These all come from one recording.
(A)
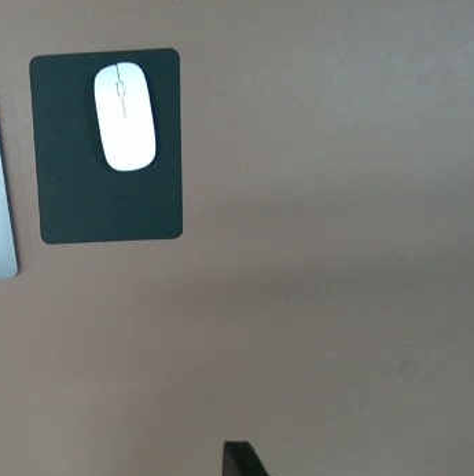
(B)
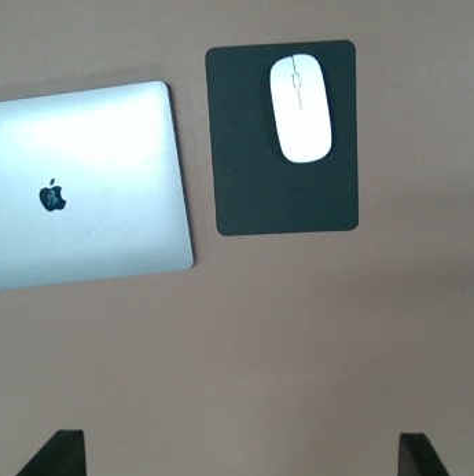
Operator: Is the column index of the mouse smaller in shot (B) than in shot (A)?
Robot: no
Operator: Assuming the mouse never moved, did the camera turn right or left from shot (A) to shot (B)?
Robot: left
